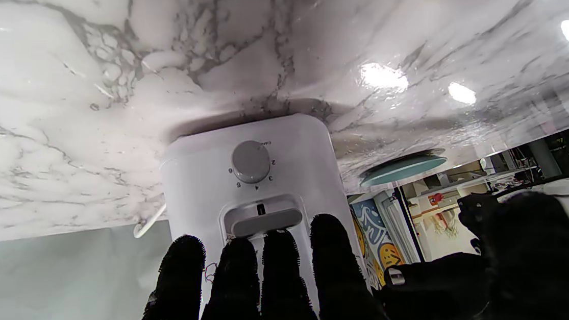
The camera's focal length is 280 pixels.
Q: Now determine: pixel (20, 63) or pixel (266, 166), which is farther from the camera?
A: Of the pair pixel (20, 63) and pixel (266, 166), the one farther out is pixel (266, 166).
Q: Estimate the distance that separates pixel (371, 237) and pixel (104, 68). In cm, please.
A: A string stretched from pixel (371, 237) to pixel (104, 68) would measure 132.5 cm.
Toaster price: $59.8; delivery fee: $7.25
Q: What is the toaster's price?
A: The toaster's price is $59.8.
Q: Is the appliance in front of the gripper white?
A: Yes, it's white.
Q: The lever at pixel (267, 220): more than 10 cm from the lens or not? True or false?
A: true
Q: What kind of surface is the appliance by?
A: A shiny, marble-patterned surface.
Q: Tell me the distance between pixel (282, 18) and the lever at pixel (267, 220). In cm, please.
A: The Euclidean distance from pixel (282, 18) to the lever at pixel (267, 220) measures 11.5 cm.
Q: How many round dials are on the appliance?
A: There is one round dial.
